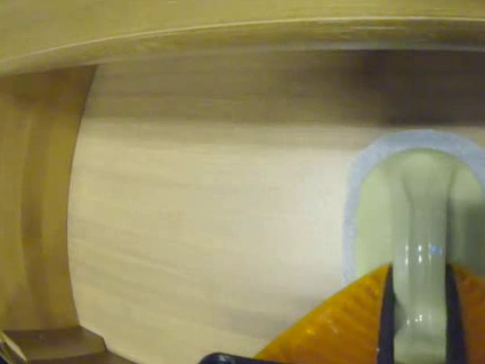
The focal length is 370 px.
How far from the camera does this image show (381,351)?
86 mm

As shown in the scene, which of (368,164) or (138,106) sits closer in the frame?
(368,164)

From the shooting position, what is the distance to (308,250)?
7.21 inches

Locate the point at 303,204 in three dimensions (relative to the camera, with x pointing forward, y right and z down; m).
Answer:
(0.189, 0.031, 0.013)

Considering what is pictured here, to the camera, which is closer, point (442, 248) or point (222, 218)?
point (442, 248)

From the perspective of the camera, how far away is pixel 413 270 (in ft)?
0.419

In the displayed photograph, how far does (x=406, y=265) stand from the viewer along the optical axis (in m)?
0.130

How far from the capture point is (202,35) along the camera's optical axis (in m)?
0.092

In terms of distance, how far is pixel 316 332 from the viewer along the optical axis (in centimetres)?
10.3

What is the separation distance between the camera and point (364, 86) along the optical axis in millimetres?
185

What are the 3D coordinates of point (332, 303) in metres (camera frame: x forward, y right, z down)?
(0.120, 0.027, 0.049)

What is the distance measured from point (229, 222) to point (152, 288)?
0.079 m

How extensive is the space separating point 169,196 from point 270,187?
0.222ft

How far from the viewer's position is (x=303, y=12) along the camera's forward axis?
77 millimetres

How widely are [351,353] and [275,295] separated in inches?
3.91

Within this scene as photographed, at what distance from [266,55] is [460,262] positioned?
0.173 metres

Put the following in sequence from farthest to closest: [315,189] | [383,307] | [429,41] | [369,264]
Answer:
[315,189]
[369,264]
[383,307]
[429,41]
